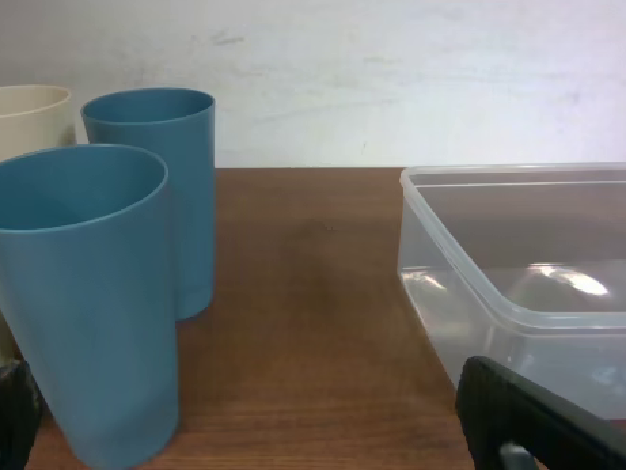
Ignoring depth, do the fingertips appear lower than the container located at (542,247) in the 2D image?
yes
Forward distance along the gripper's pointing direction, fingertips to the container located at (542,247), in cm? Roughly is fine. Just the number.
29
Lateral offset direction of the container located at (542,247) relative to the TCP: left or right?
right
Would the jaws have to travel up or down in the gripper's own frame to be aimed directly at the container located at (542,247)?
down
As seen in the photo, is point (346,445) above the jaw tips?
no
